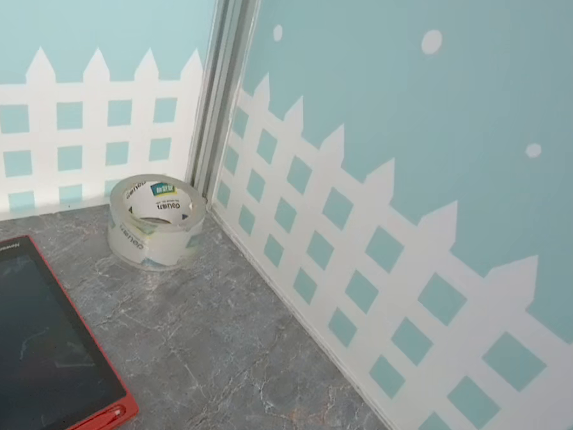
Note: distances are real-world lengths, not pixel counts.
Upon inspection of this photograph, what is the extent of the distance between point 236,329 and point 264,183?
19.3 centimetres

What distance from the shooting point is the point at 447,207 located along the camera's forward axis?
15.07 inches

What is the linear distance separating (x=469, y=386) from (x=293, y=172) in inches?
9.98

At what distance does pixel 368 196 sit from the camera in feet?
1.430

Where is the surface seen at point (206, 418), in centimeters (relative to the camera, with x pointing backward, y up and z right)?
(-32.8, -15.2, -6.4)

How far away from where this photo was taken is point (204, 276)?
1.517 feet

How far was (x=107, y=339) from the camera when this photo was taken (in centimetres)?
35.2

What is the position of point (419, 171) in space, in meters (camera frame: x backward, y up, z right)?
(-0.396, 0.031, 0.100)

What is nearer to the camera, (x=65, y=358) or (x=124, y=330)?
(x=65, y=358)

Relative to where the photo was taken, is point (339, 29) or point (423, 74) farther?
point (339, 29)

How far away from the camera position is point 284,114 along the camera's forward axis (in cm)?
50.7

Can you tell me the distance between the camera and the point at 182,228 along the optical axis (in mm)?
441

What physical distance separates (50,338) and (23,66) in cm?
26.9

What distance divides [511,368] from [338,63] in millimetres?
276

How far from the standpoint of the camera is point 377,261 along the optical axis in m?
0.437

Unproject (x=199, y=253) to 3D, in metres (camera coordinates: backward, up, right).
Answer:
(-0.492, -0.042, -0.103)

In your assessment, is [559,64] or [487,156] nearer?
[559,64]

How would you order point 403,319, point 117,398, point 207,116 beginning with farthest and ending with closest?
point 207,116 → point 403,319 → point 117,398

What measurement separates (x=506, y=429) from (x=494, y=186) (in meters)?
0.172

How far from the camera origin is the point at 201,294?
1.442ft

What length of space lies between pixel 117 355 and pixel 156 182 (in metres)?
0.210

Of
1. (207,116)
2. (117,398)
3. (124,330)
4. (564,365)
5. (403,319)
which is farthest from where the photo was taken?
(207,116)

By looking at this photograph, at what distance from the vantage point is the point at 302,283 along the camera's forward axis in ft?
1.701
